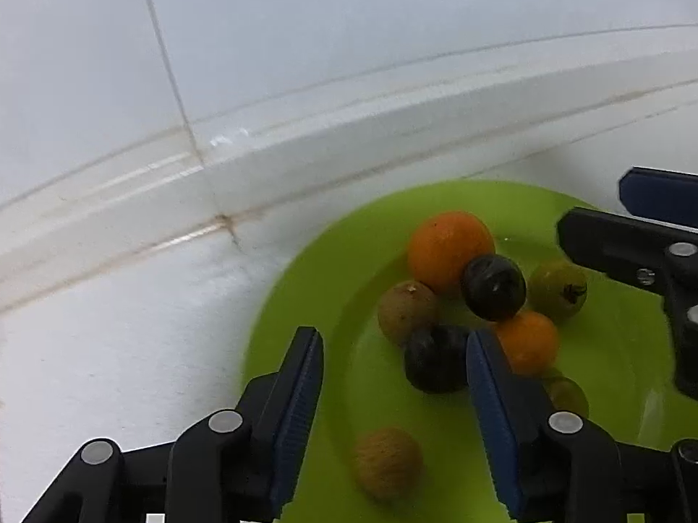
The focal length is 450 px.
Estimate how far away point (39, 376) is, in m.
0.18
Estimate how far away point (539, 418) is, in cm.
8.0
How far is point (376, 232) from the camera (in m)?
0.22
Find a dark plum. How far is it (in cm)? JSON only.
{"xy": [492, 287], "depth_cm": 16.5}
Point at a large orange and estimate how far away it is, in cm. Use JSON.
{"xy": [449, 248], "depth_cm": 19.1}
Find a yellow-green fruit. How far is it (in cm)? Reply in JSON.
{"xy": [558, 290], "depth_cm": 18.7}
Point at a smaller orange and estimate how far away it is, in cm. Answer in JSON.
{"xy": [527, 342], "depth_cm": 16.6}
